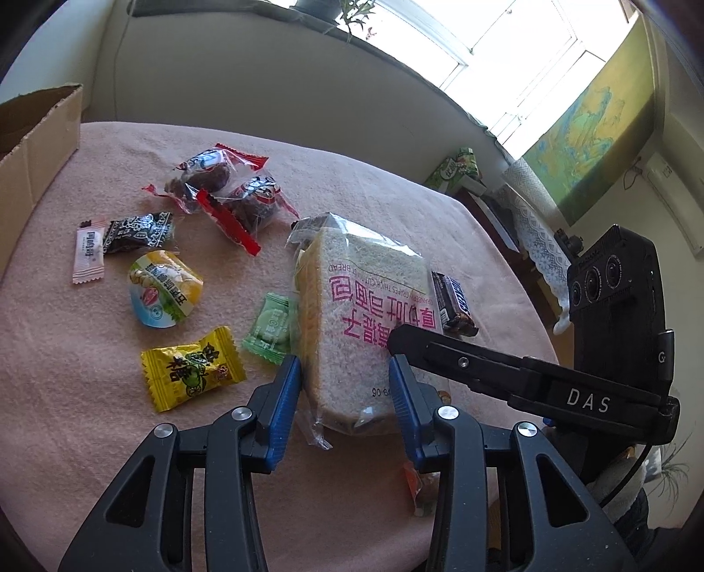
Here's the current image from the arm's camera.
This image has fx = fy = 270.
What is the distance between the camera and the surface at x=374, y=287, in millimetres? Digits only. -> 135
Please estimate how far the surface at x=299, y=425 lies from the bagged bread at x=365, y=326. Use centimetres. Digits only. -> 5.7
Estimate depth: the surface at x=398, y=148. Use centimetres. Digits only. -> 80.0
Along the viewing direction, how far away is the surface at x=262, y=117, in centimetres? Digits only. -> 56.3
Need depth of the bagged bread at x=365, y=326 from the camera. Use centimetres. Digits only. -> 12.3
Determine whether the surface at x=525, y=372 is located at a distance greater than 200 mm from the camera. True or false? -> False.
